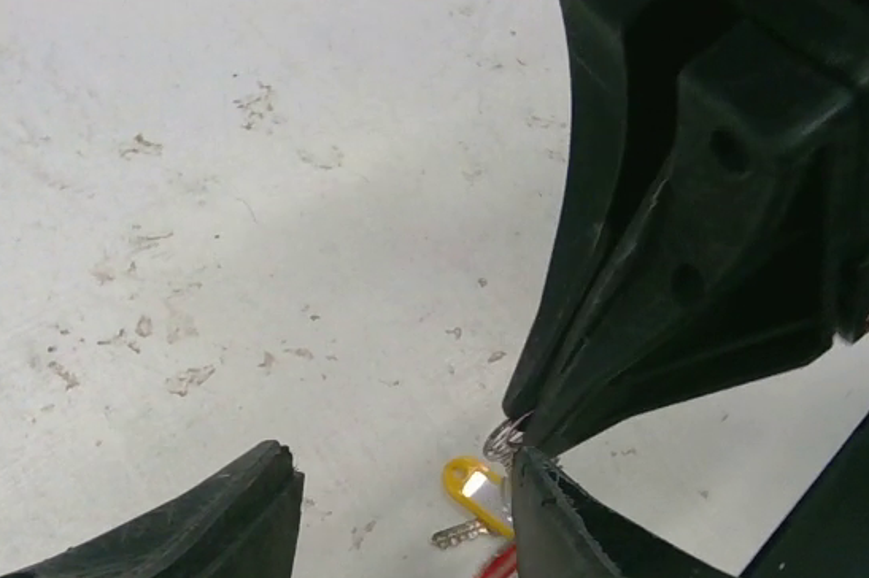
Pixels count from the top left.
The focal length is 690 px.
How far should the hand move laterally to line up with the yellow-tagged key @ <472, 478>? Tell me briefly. I'd say 26 mm to the right.
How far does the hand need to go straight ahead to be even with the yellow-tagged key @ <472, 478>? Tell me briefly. The yellow-tagged key @ <472, 478> is 80 mm ahead.
